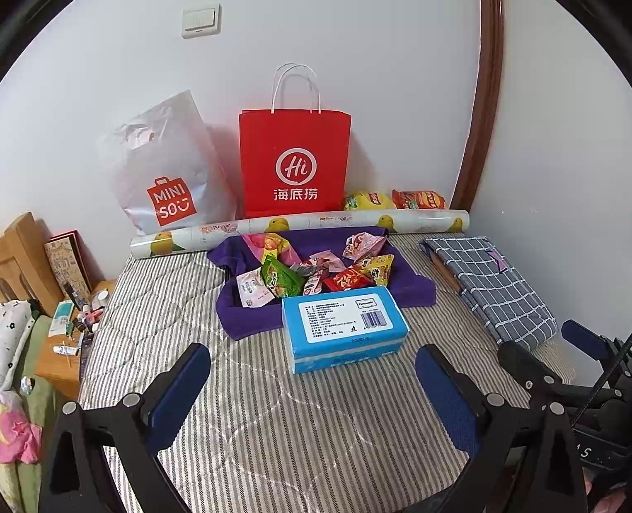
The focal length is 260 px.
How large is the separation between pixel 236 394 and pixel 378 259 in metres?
0.314

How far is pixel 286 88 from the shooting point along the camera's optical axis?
0.508 meters

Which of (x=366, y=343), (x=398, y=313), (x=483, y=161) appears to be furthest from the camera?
(x=483, y=161)

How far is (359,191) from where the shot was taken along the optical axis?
2.369 ft

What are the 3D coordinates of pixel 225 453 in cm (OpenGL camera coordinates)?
(-10.3, -22.1, -21.1)

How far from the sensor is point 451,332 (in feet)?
1.253

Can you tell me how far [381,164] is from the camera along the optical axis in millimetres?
686

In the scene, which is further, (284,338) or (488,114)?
(488,114)

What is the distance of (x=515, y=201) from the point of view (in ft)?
1.906

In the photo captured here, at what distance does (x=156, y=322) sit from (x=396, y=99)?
756 millimetres

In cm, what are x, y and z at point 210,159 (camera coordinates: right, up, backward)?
(-21.2, 20.0, -45.7)

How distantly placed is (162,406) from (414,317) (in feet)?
1.354

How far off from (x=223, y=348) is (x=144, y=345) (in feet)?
0.442

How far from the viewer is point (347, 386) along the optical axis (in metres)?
0.301

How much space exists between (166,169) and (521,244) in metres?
0.922

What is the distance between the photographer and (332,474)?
20.4cm

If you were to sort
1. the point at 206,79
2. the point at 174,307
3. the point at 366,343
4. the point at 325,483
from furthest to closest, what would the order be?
the point at 206,79, the point at 174,307, the point at 366,343, the point at 325,483

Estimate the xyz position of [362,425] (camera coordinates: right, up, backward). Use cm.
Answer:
(5.7, -20.4, -25.6)

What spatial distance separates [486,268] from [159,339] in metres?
0.677

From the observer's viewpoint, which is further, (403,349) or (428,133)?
(428,133)

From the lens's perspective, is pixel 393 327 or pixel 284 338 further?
pixel 284 338

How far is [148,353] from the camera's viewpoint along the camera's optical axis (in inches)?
11.95

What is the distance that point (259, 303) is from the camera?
0.380m
